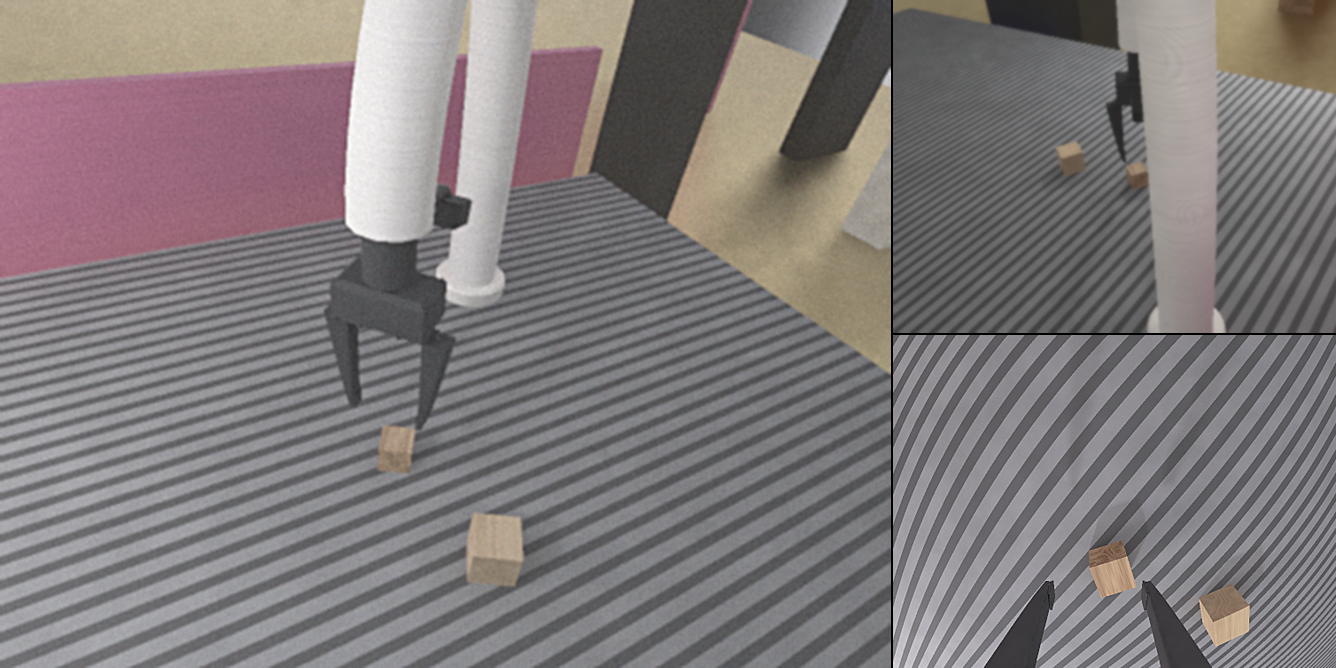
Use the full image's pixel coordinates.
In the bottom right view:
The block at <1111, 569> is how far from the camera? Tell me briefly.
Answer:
Its depth is about 18.8 centimeters.
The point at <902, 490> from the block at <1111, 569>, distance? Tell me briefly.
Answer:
~20.7 centimeters
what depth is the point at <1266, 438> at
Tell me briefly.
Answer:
Maybe 20.3 centimeters.
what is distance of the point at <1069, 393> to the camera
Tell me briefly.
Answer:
The depth is 17.9 centimeters.
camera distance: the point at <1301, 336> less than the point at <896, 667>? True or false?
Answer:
true
